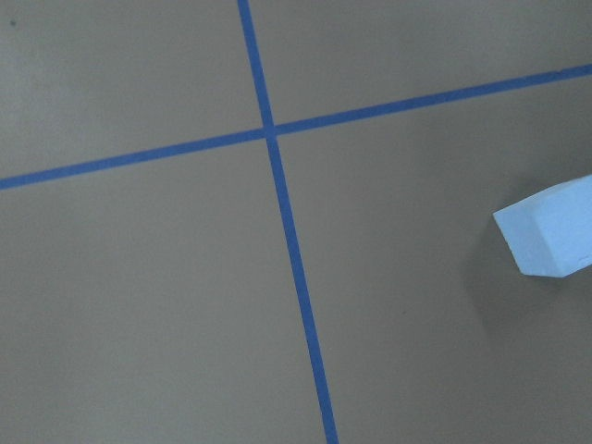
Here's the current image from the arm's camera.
Query: How far into the scene is pixel (519, 226), counting from the camera?
(A) 2.161 m (B) 0.350 m (C) 0.642 m (D) 1.178 m
Result: (B) 0.350 m
Query: Does pixel (553, 232) or pixel (261, 155) sit farther from the camera?
(A) pixel (553, 232) (B) pixel (261, 155)
Result: (B) pixel (261, 155)
Query: Give the depth of pixel (20, 279) relative to the camera.
(A) 0.379 m (B) 0.255 m (C) 0.564 m (D) 0.838 m
Result: (A) 0.379 m
Query: what depth is pixel (232, 326) at
(A) 0.370 m (B) 1.311 m (C) 0.696 m
Result: (A) 0.370 m
Query: What's the distance from my viewpoint to pixel (523, 62)?
(A) 0.196 m (B) 0.373 m
Result: (B) 0.373 m
Query: What's the z-distance of pixel (131, 409) from the camera?
(A) 0.695 m (B) 0.371 m (C) 1.302 m
Result: (B) 0.371 m
